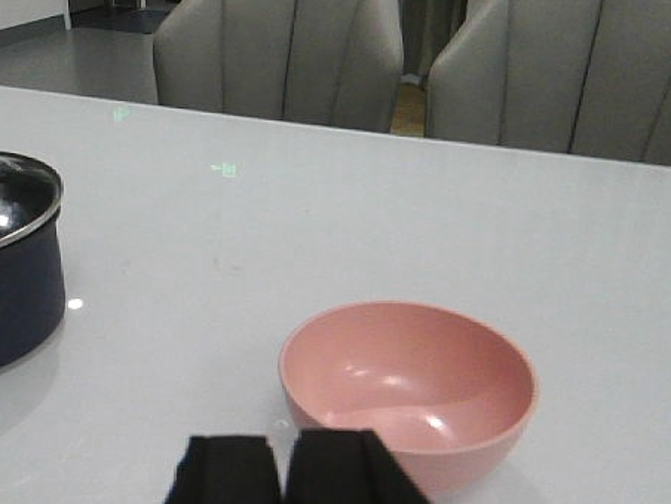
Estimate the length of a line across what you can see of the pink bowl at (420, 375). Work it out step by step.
Physical size ≈ 13.5 cm
Edges: (300, 327), (514, 441)
Size in the image = √((514 - 300)² + (441 - 327)²) = 242 px
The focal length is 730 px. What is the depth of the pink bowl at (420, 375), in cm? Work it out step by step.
Distance from the camera = focal length × physical size / size in the image = 730 × 13.5 / 242 = 40.7 cm
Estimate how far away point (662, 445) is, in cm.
42.7
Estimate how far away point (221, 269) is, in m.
0.603
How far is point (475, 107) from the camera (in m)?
1.229
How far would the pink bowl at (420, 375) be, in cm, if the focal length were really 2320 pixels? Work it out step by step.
Distance from the camera = focal length × physical size / size in the image = 2320 × 13.5 / 242 = 129.4 cm
